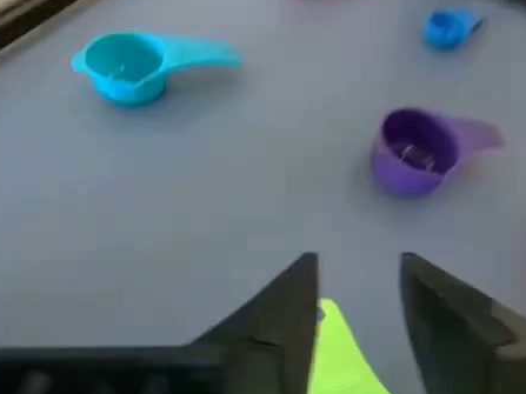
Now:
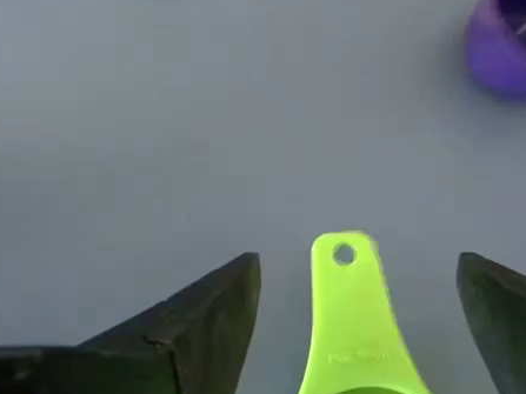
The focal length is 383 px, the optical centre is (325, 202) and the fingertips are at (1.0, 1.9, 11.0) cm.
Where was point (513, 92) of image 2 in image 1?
[410, 192]
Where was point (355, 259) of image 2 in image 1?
[324, 315]
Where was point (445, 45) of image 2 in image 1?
[359, 166]
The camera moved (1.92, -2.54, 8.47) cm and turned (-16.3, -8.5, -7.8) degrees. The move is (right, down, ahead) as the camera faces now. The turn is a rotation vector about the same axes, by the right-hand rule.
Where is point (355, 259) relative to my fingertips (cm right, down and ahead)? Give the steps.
Same point in image 1: (324, 315)
Lens distortion: small
Corrected for the turn = (324, 315) rotated by (16.3, 8.5, 7.8) degrees = (373, 206)
Parallax in y = 206 - 259 = -53 px
Pixels from centre = 206 - 202 = 4 px
Depth = (focal length * move down - pixels from centre * move ahead) / parallax = (383 * (-2.54) - 4 * 8.47) / (-53) = (-972.82 - 33.88) / (-53) = -1006.7 / (-53) = 19.0 cm
Right of the camera = (x - centre x) * depth / focal length = (355 - 325) * 19.0 / 383 = 1.5 cm
Down from the camera = (y - centre y) * depth / focal length = (259 - 202) * 19.0 / 383 = 2.8 cm
Offset = (right, down, depth) - fingertips = (1.5, 2.8, 19.0) - (1.0, 1.9, 11.0) = (0.5, 0.9, 8.0) cm
Would closing now pinch that exact spot? no
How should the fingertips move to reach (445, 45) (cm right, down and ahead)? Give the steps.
Same point in image 1: (359, 166)
Lens distortion: small, but the parallax is too slight for a reliable depth
Depth by eye ~ 23.2 cm
Right of the camera = (x - centre x) * depth / focal length = (445 - 325) * 23.2 / 383 = 7.3 cm
Down from the camera = (y - centre y) * depth / focal length = (45 - 202) * 23.2 / 383 = -9.5 cm
Offset = (right, down, depth) - fingertips = (7.3, -9.5, 23.2) - (1.0, 1.9, 11.0) = (6.3, -11.4, 12.2) cm
Would closing now pinch that exact spot? no
